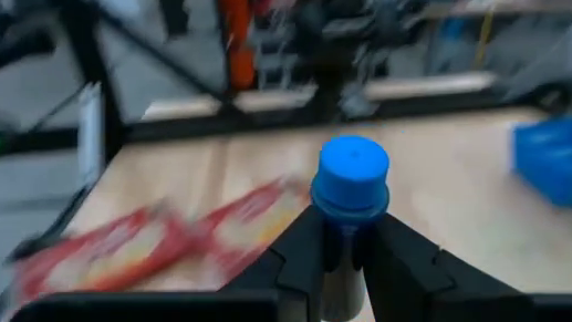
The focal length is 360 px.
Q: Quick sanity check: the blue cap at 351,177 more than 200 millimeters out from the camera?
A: No
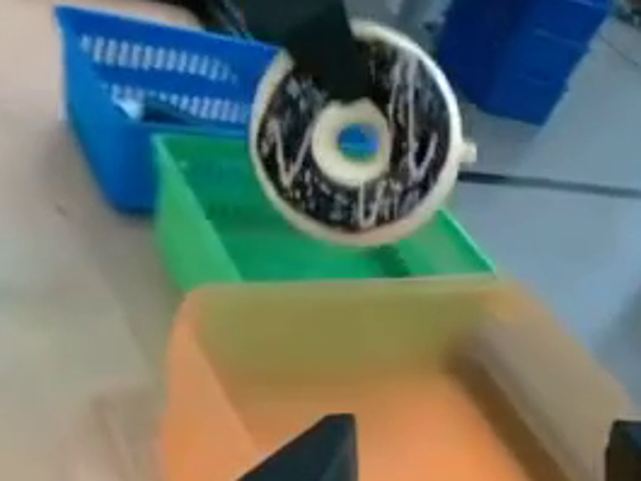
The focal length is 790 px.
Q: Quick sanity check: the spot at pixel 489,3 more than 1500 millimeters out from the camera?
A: Yes
